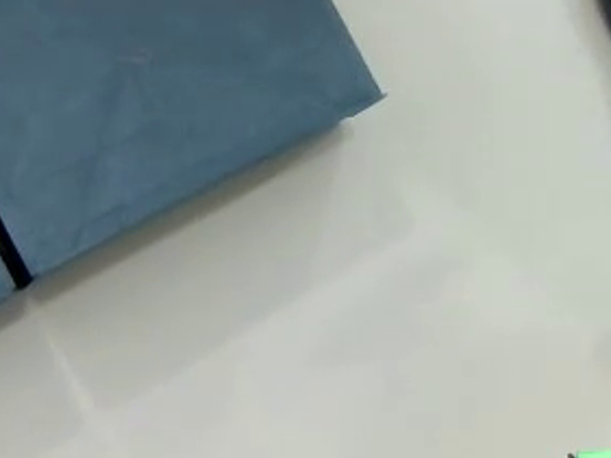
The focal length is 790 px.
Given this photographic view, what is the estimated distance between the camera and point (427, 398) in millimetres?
445

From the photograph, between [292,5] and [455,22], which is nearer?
[292,5]

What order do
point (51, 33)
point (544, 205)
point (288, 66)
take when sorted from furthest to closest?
1. point (544, 205)
2. point (288, 66)
3. point (51, 33)

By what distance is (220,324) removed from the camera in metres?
0.436

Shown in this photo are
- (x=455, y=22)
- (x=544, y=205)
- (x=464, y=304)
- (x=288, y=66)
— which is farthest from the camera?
(x=455, y=22)

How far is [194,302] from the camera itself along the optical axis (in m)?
0.437

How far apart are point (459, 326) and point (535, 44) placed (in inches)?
8.91

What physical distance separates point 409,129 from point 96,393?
0.833ft

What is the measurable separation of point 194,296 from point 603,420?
264 millimetres

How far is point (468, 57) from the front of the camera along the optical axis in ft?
1.752

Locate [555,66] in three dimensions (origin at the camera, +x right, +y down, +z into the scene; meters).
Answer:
(0.181, -0.120, 0.550)

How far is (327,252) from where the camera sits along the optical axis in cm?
46.4

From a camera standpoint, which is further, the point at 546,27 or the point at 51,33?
the point at 546,27

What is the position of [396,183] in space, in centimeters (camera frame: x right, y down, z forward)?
(5.7, -2.9, 48.9)

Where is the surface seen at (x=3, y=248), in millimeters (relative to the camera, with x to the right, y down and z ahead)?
(-150, 9, 374)

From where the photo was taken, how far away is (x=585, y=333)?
0.481 metres

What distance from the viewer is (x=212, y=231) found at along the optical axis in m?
0.454

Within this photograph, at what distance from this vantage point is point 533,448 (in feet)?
1.470

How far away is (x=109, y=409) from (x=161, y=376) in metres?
0.034

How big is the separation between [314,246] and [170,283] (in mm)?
87

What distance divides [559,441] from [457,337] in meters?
0.092

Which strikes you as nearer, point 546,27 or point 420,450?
point 420,450

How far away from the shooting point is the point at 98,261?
17.09 inches
